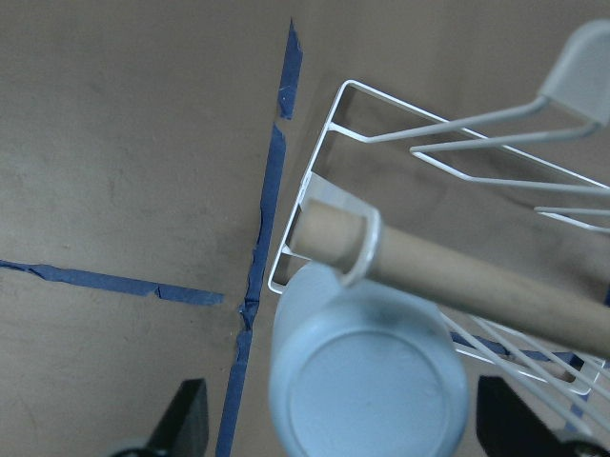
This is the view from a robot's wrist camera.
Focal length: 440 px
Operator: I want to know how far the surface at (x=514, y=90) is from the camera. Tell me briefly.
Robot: That's 0.268 m.
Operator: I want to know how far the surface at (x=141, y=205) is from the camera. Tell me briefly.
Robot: That's 0.267 m.
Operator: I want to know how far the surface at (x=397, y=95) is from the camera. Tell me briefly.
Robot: That's 0.264 m.
